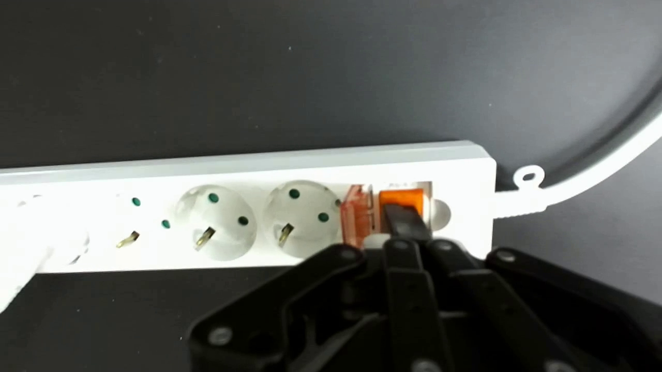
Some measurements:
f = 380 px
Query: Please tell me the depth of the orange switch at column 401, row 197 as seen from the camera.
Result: 16.8 centimetres
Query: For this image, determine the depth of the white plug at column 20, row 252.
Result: 19.2 centimetres
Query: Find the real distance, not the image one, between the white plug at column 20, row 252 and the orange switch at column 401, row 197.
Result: 19.2 centimetres
